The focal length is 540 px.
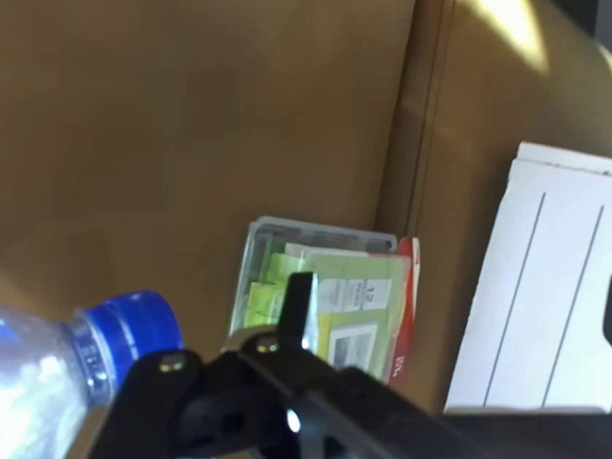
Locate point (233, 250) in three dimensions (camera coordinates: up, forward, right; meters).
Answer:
(-0.010, 0.248, -0.032)

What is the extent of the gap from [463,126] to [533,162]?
0.056 m

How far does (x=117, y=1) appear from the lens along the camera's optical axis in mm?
208

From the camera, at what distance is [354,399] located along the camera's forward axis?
89 millimetres

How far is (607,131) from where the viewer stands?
1.779ft

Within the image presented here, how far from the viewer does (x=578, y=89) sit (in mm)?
492

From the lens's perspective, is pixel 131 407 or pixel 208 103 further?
pixel 208 103

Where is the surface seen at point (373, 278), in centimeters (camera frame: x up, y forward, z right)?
(-2.6, 28.1, 3.6)

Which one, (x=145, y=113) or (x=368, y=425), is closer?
(x=368, y=425)

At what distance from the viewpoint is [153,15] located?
0.217 meters

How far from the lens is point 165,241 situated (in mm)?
226

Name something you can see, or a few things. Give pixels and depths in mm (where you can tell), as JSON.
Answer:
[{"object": "white lined board", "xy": [552, 305], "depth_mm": 341}, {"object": "water bottle", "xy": [4, 386]}]

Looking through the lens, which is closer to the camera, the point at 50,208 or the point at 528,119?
the point at 50,208

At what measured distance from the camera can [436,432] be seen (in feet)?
0.260

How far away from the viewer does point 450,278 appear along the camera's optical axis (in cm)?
38.0

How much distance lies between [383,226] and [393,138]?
56 mm

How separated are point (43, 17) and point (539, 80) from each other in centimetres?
38.4
